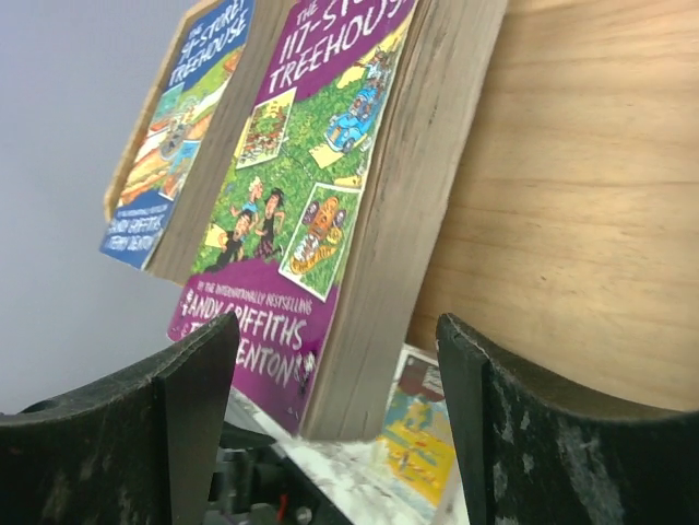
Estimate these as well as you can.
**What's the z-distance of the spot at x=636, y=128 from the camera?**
It's about 0.147 meters away.

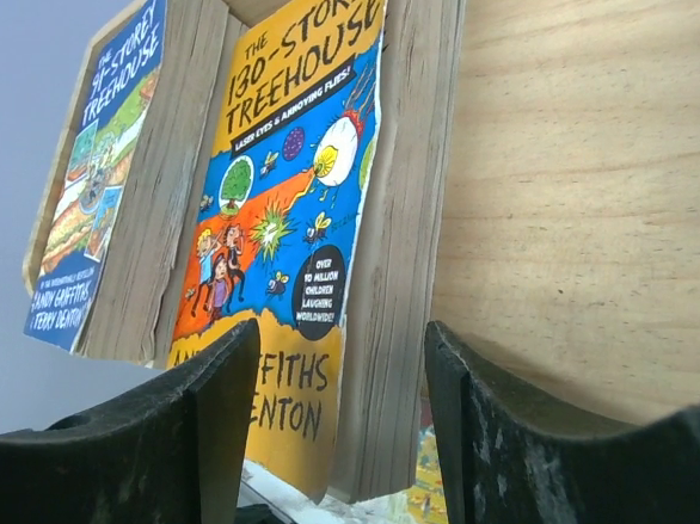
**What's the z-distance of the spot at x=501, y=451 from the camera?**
It's about 0.067 meters away.

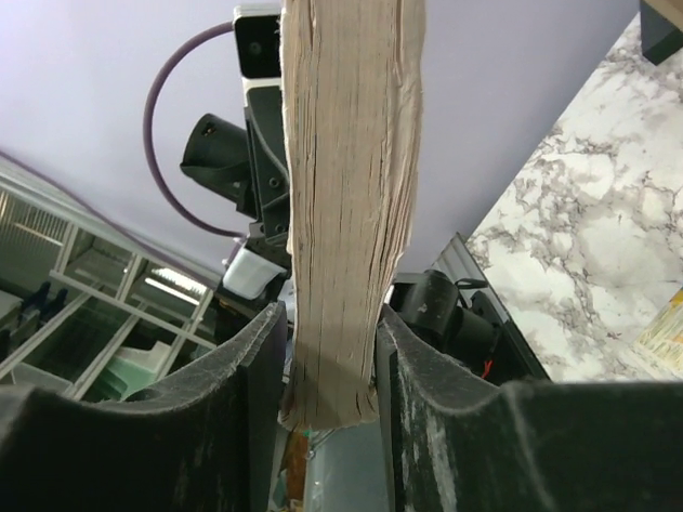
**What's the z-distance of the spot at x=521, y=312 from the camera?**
It's about 0.526 meters away.

